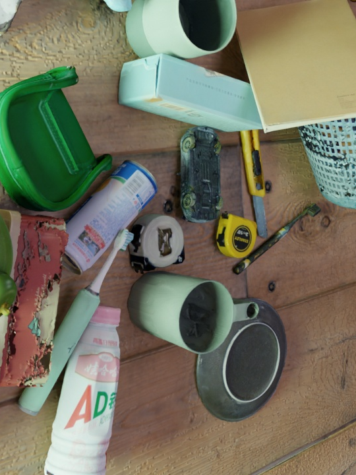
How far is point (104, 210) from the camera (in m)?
0.644
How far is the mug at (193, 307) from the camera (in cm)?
72.6
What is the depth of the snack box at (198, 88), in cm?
71.7
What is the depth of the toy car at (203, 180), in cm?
75.7
